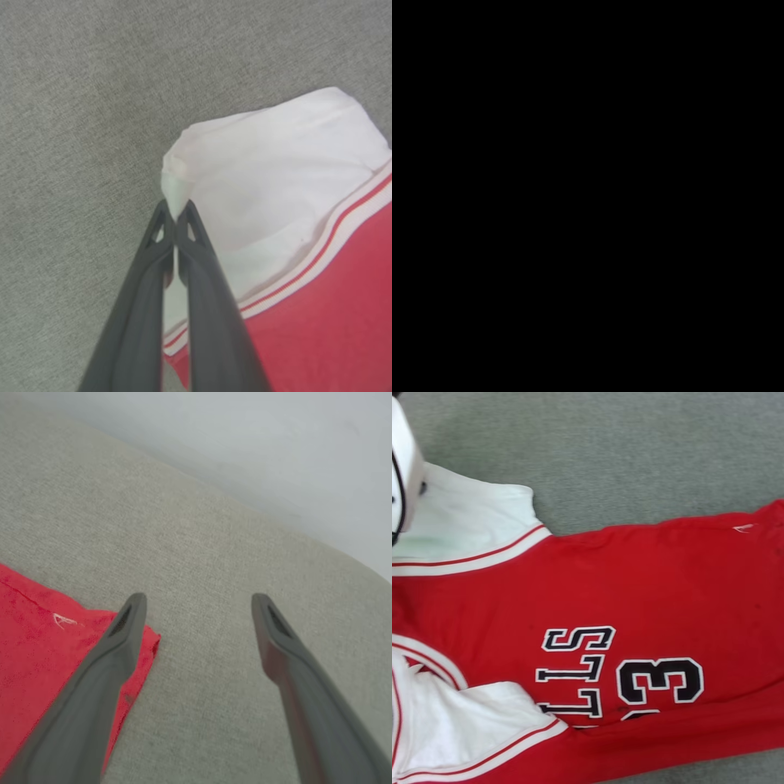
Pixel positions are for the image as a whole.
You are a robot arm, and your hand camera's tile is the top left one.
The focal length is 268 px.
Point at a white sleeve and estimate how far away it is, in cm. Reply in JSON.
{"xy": [274, 180], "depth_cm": 14.3}
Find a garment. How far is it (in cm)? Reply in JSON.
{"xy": [356, 283], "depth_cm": 15.5}
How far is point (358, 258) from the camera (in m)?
0.154
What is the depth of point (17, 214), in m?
0.145
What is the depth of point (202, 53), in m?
0.141
